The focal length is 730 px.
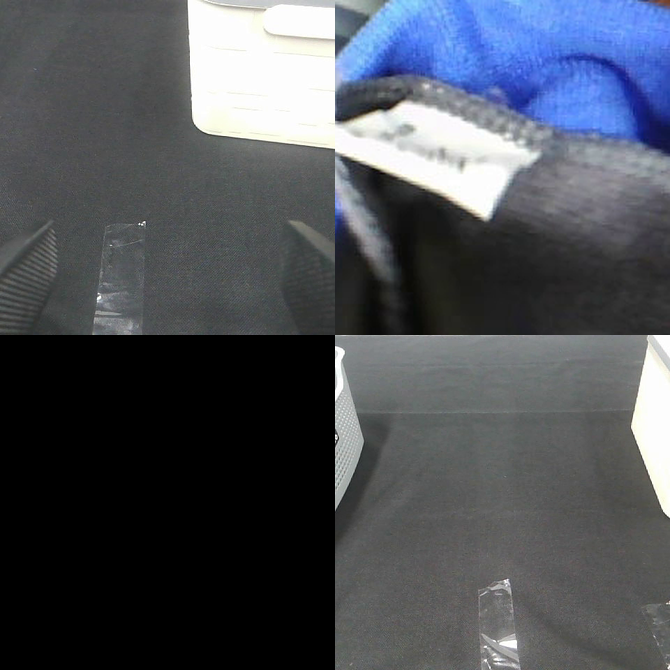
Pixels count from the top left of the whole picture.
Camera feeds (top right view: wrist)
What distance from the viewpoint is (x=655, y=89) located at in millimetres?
128

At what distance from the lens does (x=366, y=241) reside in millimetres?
103

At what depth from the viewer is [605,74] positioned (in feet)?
0.42

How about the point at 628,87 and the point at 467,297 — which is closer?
the point at 467,297

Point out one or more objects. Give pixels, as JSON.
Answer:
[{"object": "towel", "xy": [626, 310]}, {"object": "blue cloth", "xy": [580, 61]}]

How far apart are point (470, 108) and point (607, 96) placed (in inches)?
0.97

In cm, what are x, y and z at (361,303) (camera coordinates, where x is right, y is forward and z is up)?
(-1.7, 8.9, -1.6)

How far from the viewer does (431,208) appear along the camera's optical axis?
0.377ft

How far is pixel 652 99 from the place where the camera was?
128 mm

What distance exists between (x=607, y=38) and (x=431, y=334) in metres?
0.06

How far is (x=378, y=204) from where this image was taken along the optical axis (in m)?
0.11

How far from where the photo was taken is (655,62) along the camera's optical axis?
12.6 cm

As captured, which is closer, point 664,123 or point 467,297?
point 467,297

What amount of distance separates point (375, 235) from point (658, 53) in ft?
0.18

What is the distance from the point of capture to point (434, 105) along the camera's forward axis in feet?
0.38

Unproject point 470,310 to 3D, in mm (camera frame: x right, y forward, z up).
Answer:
(-4, 89, -17)
